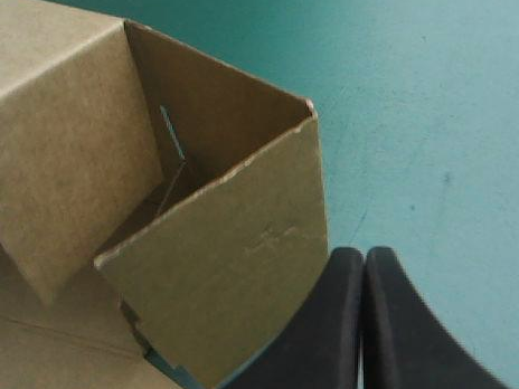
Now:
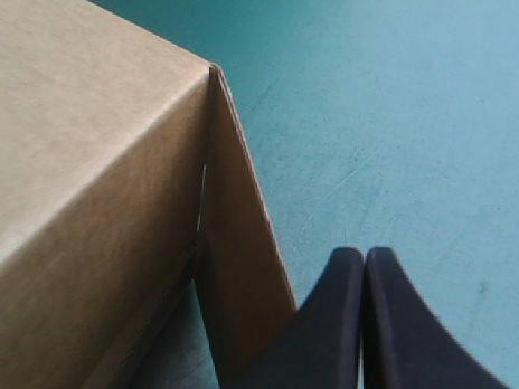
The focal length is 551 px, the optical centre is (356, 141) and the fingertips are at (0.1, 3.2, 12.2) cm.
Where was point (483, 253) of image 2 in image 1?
[444, 152]
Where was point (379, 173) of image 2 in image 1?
[345, 111]
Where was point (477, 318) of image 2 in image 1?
[445, 200]
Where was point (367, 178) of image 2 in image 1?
[336, 116]
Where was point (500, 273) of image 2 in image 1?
[460, 164]
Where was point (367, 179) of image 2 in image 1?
[336, 117]
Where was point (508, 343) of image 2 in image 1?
[476, 214]
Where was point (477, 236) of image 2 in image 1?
[436, 141]
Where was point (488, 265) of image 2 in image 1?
[449, 160]
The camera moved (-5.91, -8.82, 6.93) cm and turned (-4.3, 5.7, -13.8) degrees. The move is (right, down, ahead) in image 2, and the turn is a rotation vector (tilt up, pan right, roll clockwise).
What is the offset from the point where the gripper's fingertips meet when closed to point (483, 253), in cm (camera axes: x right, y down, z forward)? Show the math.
In image 1: (444, 152)
Lens distortion: small
Corrected for the turn = (444, 152) rotated by (4.3, -5.7, 13.8) degrees = (389, 125)
Parallax in y = 125 - 253 = -128 px
Pixels from centre = 125 - 141 = -16 px
Depth = (focal length × move down - pixels from centre × move ahead) / parallax = (551 × (-8.82) - (-16) × 6.93) / (-128) = (-4859.82 - (-110.88)) / (-128) = -4748.94 / (-128) = 37.1 cm
Right of the camera = (x - centre x) × depth / focal length = (483 - 356) × 37.1 / 551 = 8.6 cm
Down from the camera = (y - centre y) × depth / focal length = (253 - 141) × 37.1 / 551 = 7.5 cm
Offset = (right, down, depth) - fingertips = (8.6, 7.5, 37.1) - (0.1, 3.2, 12.2) = (8.5, 4.3, 24.9) cm
Between the fingers? no
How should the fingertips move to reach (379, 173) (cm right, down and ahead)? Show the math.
In image 1: (345, 111)
Lens distortion: small
Corrected for the turn = (345, 111) rotated by (4.3, -5.7, 13.8) degrees = (303, 61)
Parallax in y = 61 - 173 = -112 px
Pixels from centre = 61 - 141 = -80 px
Depth = (focal length × move down - pixels from centre × move ahead) / parallax = (551 × (-8.82) - (-80) × 6.93) / (-112) = (-4859.82 - (-554.4)) / (-112) = -4305.42 / (-112) = 38.4 cm
Right of the camera = (x - centre x) × depth / focal length = (379 - 356) × 38.4 / 551 = 1.6 cm
Down from the camera = (y - centre y) × depth / focal length = (173 - 141) × 38.4 / 551 = 2.2 cm
Offset = (right, down, depth) - fingertips = (1.6, 2.2, 38.4) - (0.1, 3.2, 12.2) = (1.5, -1.0, 26.2) cm
Between the fingers? no
